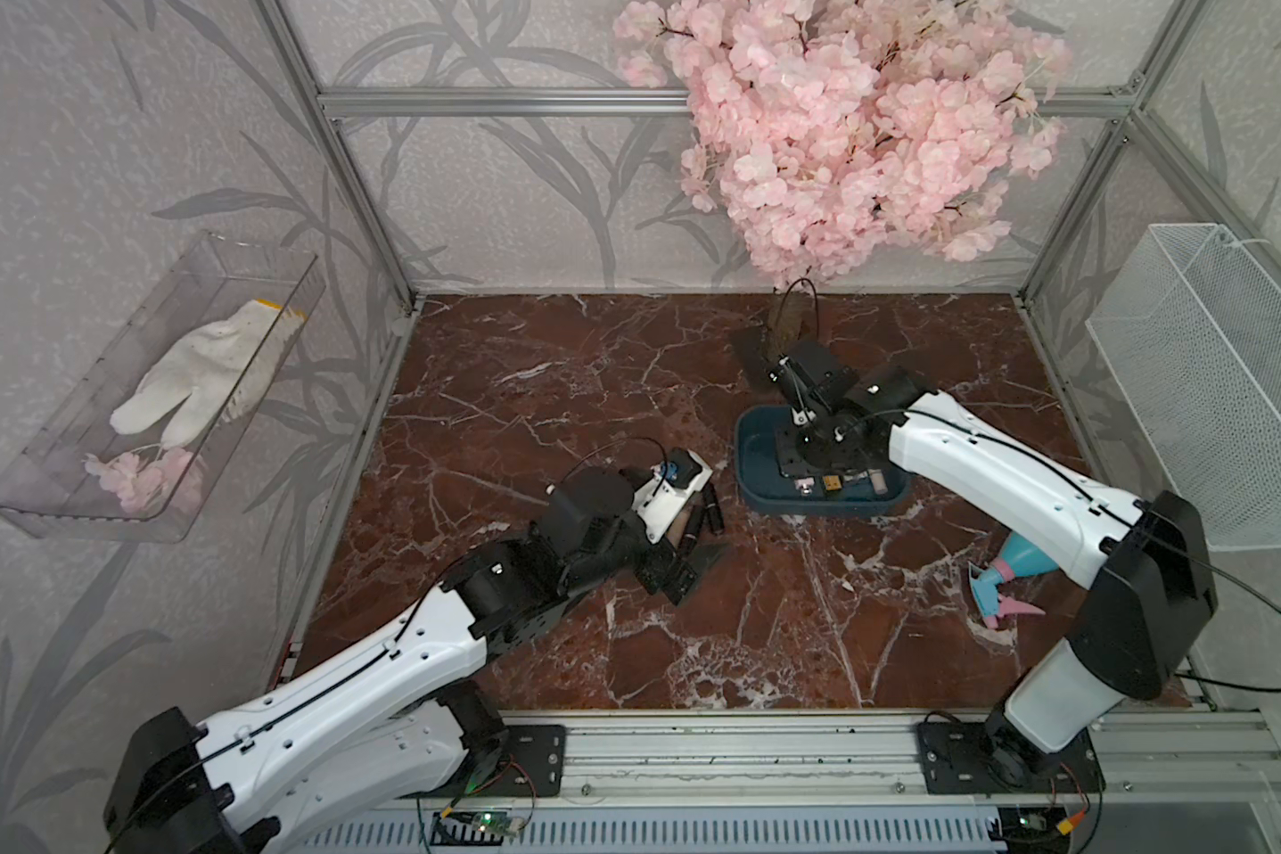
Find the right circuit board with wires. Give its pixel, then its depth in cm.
(1032, 838), 71.7 cm
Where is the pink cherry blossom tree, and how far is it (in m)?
(847, 102), 0.610 m
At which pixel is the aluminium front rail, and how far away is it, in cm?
(1183, 758), 76.8 cm
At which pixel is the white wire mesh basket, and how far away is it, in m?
(1276, 427), 0.615 m
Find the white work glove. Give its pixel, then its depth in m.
(211, 372), 0.689 m
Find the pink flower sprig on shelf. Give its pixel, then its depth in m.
(175, 481), 0.569 m
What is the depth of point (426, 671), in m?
0.485
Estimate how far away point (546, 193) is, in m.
1.111
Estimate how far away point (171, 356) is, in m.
0.695
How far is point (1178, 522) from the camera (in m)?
0.452
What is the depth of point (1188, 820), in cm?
71.3
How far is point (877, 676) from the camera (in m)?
0.812
